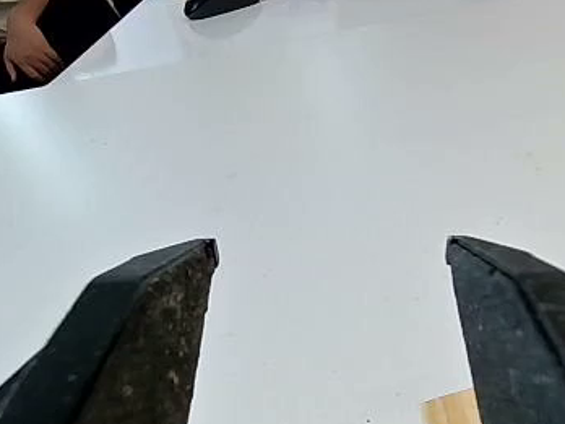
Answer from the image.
- depth at the surface at (x=117, y=304): 6.9 cm.
- Euclidean the surface at (x=117, y=304)–the surface at (x=2, y=228): 36.3 cm.
- the surface at (x=293, y=254) depth value: 27.9 cm.
- lens-to-surface at (x=275, y=171) distance: 36.1 cm.
- the surface at (x=155, y=171) z distance from camera: 40.3 cm.
- the surface at (x=2, y=228) distance to camera: 38.1 cm.
- the surface at (x=258, y=127) depth from viewpoint: 42.8 cm.
- the surface at (x=291, y=147) observed depth: 38.7 cm.
